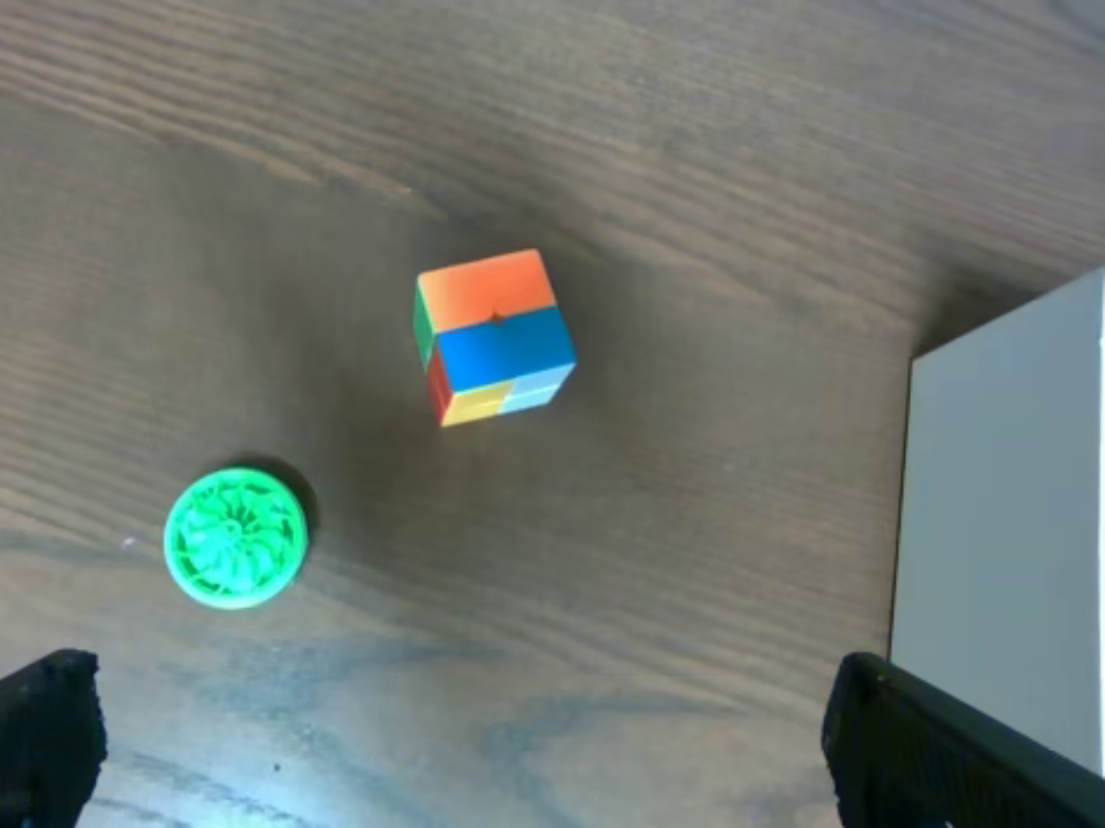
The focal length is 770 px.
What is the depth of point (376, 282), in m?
0.339
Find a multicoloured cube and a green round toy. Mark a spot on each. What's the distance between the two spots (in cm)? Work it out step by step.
Multicoloured cube: pixel (491, 331), depth: about 28.5 cm
Green round toy: pixel (238, 519), depth: about 28.3 cm
Gap in the image plane: about 11.7 cm
Depth gap = 28.5 - 28.3 = 0.2 cm
Straight-line distance = sqrt(gap in the image plane^2 + depth gap^2) = sqrt(11.7^2 + 0.2^2) = 11.7 cm
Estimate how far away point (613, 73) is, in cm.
38.2
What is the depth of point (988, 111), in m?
0.402
